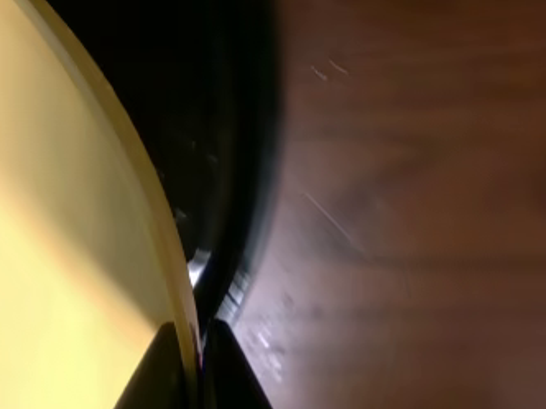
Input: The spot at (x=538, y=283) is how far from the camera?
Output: 23.9 centimetres
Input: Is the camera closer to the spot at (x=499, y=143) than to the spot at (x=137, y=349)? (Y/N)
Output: N
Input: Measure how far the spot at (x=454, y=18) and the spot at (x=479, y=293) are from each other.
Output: 11.2 centimetres
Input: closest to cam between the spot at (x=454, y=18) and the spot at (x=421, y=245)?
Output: the spot at (x=454, y=18)
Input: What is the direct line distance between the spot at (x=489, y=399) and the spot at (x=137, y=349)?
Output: 19.8 centimetres
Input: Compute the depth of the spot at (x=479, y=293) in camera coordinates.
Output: 23.9 centimetres
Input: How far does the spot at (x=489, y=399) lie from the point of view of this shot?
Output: 25.9 centimetres
